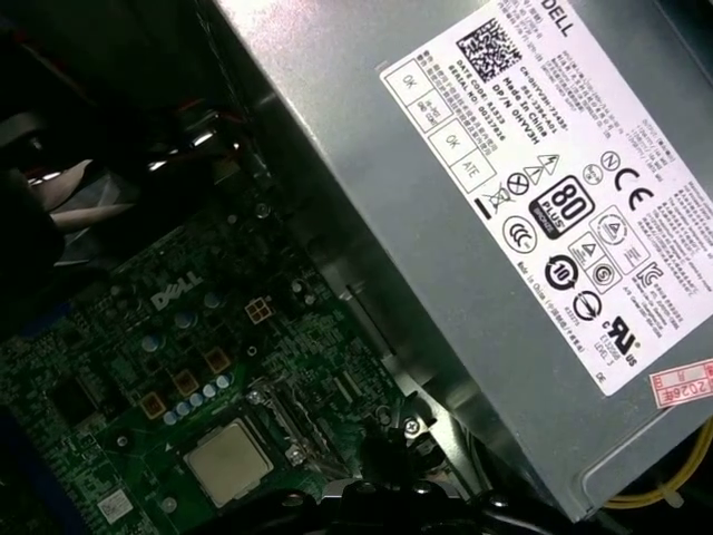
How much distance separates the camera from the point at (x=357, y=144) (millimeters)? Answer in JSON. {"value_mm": 85}
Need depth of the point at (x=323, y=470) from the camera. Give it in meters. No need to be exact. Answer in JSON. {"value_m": 0.22}
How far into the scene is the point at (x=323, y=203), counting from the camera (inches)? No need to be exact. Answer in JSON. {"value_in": 5}
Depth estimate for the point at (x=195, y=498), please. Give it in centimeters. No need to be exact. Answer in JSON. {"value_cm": 21}
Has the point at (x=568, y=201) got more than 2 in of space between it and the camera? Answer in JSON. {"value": true}
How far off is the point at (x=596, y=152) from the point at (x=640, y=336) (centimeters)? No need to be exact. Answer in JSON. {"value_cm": 4}
